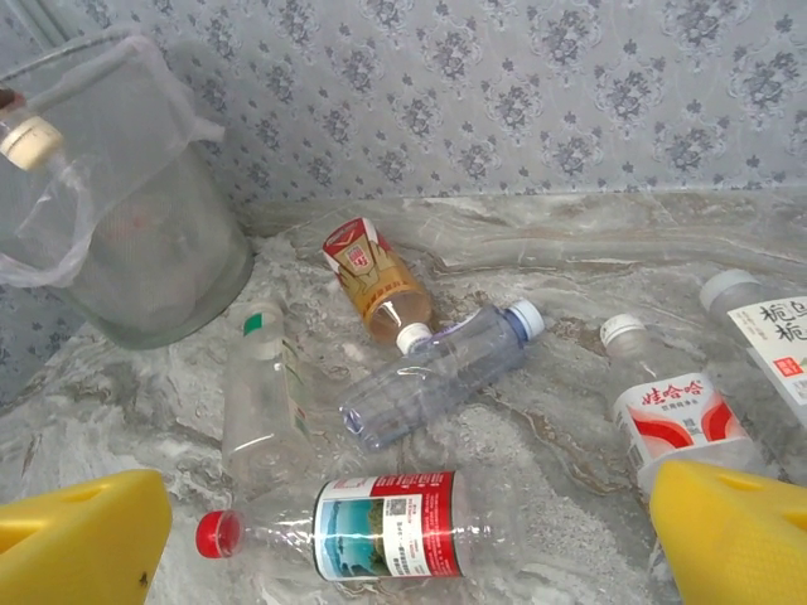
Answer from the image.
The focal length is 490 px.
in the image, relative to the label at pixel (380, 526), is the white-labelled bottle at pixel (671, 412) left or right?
right
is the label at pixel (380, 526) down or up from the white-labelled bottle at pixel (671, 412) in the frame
down
